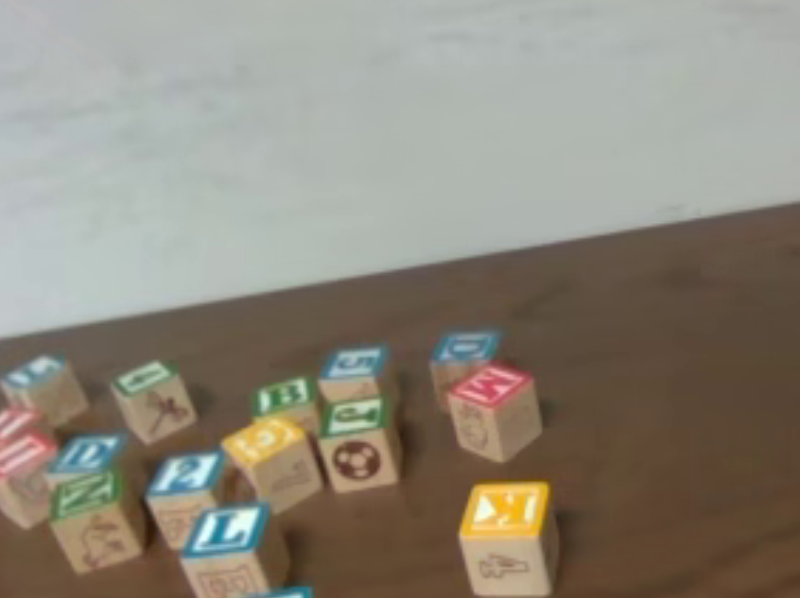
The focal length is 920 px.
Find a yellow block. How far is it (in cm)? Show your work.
Location: (509, 505)
Opposite edges: (466, 510), (546, 510)
Span in the image = 546 - 466 = 80 px
True span ~ 3.0 cm
Depth = focal length * true span / span in the image = 920 * 3.0 / 80 = 34.5 cm
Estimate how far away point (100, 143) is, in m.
0.577
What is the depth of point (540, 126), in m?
0.583
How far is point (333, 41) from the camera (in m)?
0.552
